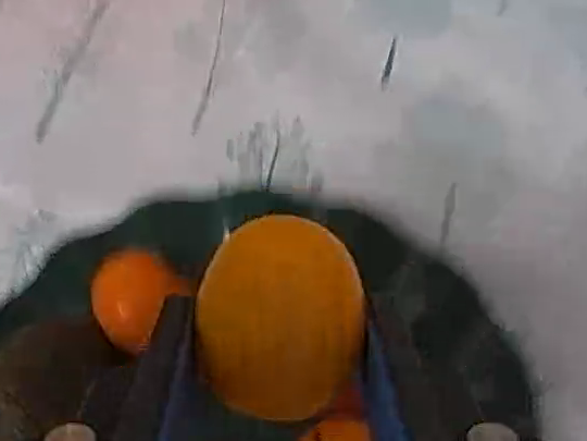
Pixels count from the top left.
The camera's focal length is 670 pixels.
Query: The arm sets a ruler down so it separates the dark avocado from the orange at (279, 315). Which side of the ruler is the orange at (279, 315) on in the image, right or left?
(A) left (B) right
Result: B
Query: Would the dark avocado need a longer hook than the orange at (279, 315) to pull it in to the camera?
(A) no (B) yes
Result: B
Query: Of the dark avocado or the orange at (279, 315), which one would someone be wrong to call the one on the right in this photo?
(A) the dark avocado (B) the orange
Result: A
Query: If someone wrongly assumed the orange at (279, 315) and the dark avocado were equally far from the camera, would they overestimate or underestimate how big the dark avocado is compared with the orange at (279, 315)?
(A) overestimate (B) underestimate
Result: B
